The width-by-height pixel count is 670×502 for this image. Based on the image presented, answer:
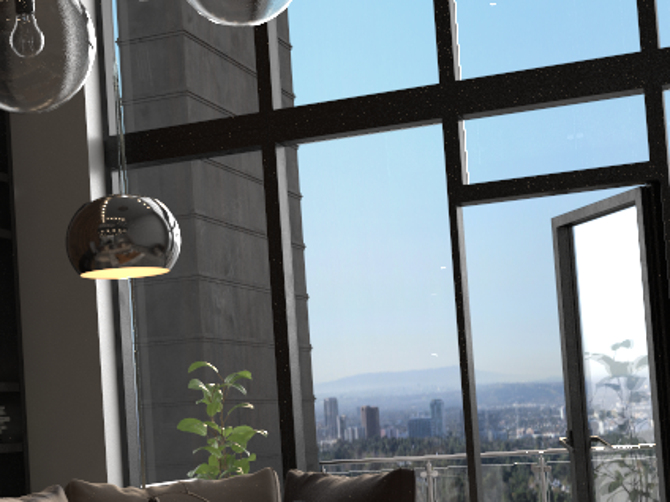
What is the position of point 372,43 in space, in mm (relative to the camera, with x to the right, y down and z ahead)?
(161, -950, 6519)

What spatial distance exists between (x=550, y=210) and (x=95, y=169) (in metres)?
17.9

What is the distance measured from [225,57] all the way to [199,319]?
4.16ft

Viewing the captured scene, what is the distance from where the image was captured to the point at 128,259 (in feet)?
12.1

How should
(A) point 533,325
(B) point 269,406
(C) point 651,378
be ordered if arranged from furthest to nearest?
1. (A) point 533,325
2. (B) point 269,406
3. (C) point 651,378

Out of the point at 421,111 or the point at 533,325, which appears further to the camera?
the point at 533,325

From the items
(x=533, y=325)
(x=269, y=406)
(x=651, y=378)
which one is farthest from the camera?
(x=533, y=325)

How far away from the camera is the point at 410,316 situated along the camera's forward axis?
6.34 m

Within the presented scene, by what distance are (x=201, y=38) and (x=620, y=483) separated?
2876mm

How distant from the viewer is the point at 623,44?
6175 mm

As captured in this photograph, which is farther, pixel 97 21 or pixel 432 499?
pixel 97 21

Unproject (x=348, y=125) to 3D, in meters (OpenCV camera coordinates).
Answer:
(0.05, -0.57, 6.40)

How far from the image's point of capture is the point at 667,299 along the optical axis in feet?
19.7

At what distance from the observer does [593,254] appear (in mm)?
6547

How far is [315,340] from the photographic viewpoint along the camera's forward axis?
646cm

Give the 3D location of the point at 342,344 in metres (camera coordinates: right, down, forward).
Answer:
(0.03, 0.44, 6.42)

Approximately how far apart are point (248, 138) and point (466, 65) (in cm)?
105

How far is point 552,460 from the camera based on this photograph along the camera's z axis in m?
23.5

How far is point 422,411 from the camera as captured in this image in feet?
20.6

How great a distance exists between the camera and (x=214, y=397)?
6.58 m

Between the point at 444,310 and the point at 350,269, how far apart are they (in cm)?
48

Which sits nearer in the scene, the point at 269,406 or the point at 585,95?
the point at 585,95

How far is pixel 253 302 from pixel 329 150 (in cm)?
79
